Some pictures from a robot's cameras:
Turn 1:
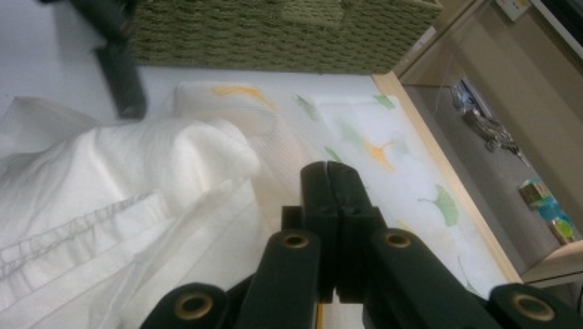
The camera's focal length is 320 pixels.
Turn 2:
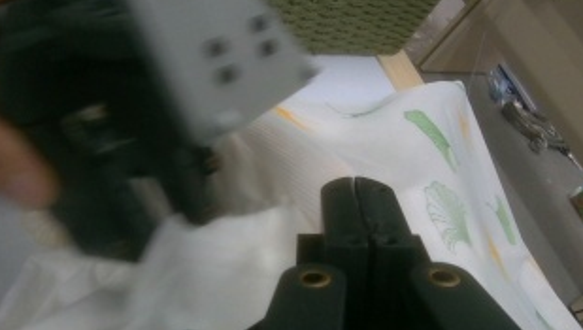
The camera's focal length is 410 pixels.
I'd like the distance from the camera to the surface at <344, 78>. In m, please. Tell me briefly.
0.447 m, roughly.

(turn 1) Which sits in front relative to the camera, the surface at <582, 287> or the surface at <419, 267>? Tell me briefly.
The surface at <419, 267> is nearer the lens.

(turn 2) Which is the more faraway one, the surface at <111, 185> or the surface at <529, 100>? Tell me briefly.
The surface at <529, 100> is the farther one.

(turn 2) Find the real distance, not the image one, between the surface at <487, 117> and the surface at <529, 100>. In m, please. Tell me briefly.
They're about 0.240 m apart.

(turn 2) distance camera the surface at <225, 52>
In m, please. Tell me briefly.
It's about 0.119 m away.

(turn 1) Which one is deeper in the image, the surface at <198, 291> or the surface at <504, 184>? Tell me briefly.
Farther: the surface at <504, 184>

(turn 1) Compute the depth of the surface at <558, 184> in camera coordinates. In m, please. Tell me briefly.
Somewhere near 1.287 m.

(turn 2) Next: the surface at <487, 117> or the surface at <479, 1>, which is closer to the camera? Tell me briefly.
The surface at <479, 1> is closest.

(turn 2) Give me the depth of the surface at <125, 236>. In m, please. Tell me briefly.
It's 0.152 m away.

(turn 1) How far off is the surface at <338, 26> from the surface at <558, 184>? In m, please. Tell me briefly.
1.407 m

